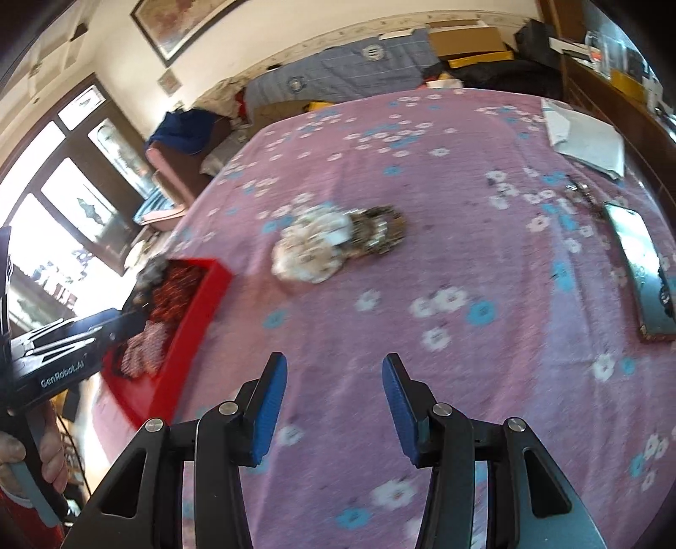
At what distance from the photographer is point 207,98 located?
1384 mm

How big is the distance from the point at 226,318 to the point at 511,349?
28.3 centimetres

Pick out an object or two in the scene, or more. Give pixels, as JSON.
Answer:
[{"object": "phone", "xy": [642, 270]}]

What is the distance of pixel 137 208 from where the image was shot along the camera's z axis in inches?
105.52

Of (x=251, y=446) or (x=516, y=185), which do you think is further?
(x=516, y=185)

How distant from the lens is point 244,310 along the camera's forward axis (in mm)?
274

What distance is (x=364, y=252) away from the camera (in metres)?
0.247

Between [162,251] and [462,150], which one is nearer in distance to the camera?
[462,150]

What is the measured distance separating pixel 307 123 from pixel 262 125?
4.243 ft

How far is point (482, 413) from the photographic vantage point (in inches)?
5.60

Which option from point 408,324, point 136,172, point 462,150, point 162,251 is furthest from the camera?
point 136,172

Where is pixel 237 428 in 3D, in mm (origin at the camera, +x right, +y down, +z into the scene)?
(-30, 42, 68)

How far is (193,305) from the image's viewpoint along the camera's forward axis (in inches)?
10.31

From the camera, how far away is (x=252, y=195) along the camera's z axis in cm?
41.7

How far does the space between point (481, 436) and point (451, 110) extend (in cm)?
50.6

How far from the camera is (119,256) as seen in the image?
8.516ft

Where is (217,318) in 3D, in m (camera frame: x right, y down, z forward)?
(-0.138, 0.032, 0.285)

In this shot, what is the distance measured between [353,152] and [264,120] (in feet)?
5.151
